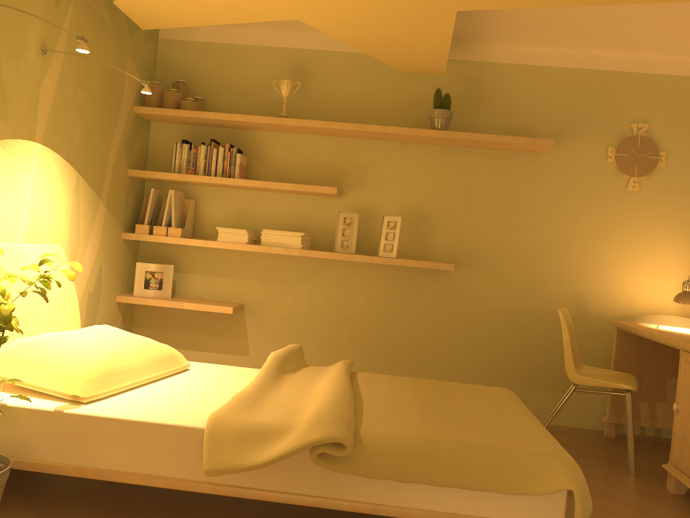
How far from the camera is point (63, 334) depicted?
100 inches

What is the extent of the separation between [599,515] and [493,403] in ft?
2.13

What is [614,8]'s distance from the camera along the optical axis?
11.2 ft

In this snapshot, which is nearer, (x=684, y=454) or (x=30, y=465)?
(x=30, y=465)

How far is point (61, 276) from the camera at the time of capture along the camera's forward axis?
3.09m

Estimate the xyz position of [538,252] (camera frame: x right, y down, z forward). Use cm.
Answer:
(125, -4, 418)

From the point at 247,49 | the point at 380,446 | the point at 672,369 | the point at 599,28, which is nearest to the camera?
the point at 380,446

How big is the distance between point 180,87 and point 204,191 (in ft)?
2.28

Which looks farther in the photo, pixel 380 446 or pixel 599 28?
pixel 599 28

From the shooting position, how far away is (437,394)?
2.77 m

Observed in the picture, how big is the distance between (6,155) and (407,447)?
209 cm

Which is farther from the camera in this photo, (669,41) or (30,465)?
(669,41)

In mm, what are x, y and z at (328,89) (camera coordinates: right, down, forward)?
(-109, -1118, 4260)

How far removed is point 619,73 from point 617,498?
103 inches

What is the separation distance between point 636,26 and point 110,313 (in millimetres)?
3521

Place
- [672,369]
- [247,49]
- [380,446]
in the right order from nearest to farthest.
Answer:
[380,446]
[672,369]
[247,49]

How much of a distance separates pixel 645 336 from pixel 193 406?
8.06ft

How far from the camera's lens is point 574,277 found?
4.17 meters

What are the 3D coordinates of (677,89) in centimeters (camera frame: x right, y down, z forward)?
(211, -108, 411)

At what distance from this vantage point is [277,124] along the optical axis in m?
4.02

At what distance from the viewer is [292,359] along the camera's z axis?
9.84 ft

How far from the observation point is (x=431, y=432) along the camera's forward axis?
217cm

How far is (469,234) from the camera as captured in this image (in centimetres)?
421
